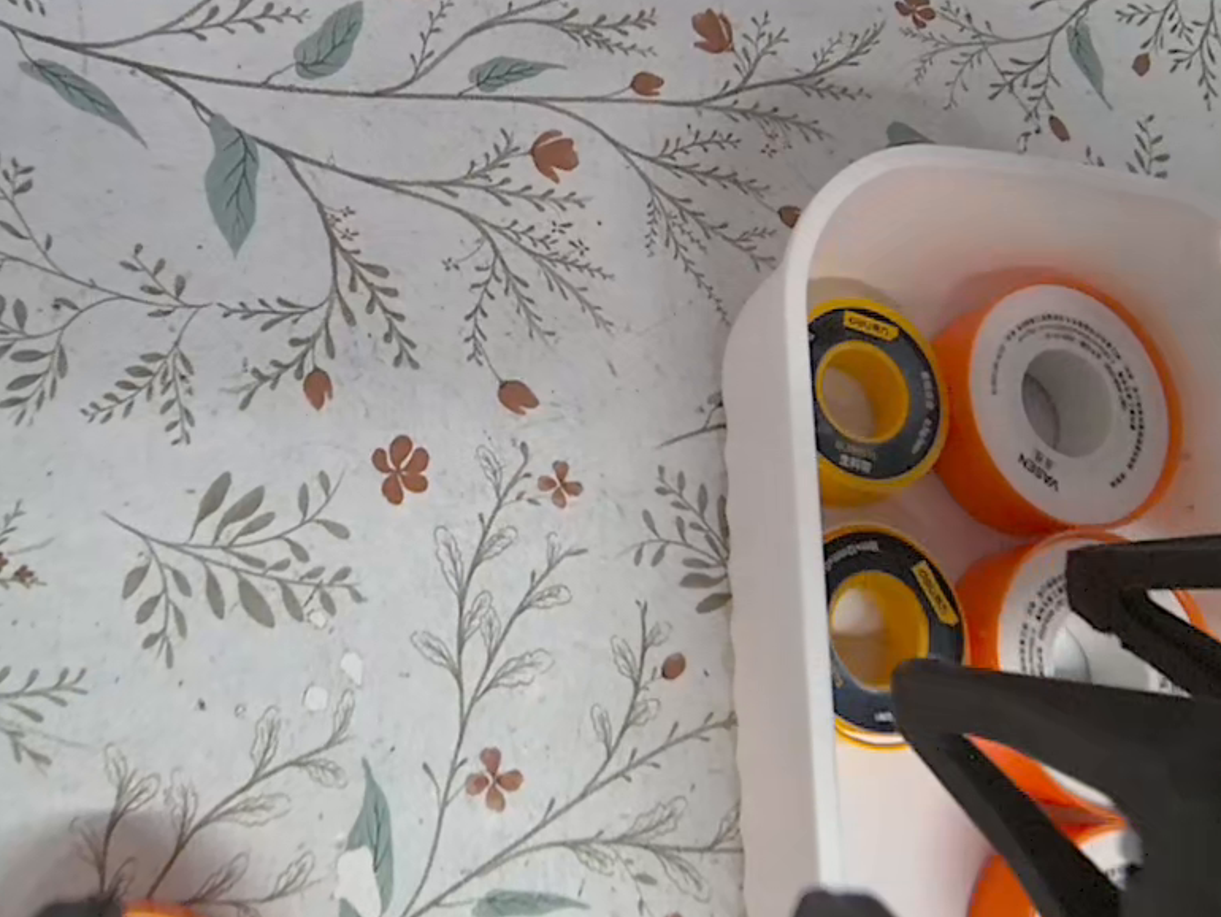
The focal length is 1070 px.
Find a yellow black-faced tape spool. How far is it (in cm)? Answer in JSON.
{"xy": [882, 416], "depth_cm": 31.1}
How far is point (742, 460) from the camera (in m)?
0.288
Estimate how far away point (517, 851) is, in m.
0.270
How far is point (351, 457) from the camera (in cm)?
28.8
